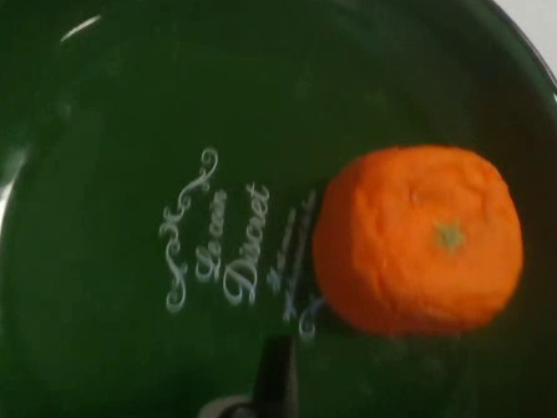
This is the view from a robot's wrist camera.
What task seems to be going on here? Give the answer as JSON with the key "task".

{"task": "picking up a fruit from a plate or placing it there"}

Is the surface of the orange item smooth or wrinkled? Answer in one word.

Wrinkled

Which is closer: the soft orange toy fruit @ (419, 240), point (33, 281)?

The soft orange toy fruit @ (419, 240).

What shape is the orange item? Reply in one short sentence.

It is roundish with slightly squared-off sides.

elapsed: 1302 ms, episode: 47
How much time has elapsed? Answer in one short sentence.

The elapsed time is 1302 ms.

